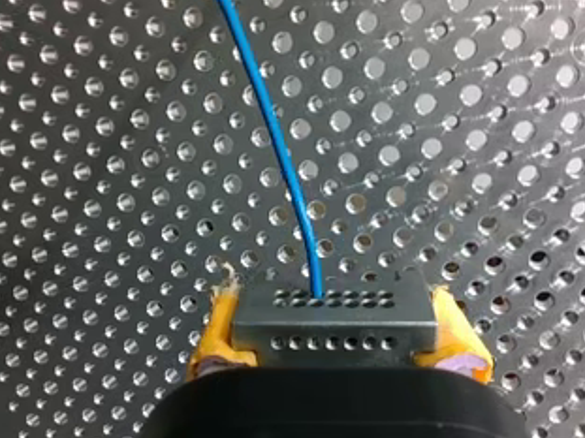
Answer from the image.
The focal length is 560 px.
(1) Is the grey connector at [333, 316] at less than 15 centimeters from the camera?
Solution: Yes.
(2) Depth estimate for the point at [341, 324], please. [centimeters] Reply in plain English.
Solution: The distance from the camera to the point at [341, 324] is 11.2 centimeters.
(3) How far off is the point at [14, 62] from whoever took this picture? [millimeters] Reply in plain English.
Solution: The camera is separated from the point at [14, 62] by 304 millimeters.
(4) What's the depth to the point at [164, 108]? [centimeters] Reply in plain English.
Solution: The distance from the camera to the point at [164, 108] is 28.7 centimeters.
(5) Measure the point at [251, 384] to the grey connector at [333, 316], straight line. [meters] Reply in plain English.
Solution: The distance separating the point at [251, 384] and the grey connector at [333, 316] is roughly 0.034 meters.
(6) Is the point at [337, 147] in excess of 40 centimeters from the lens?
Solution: No.
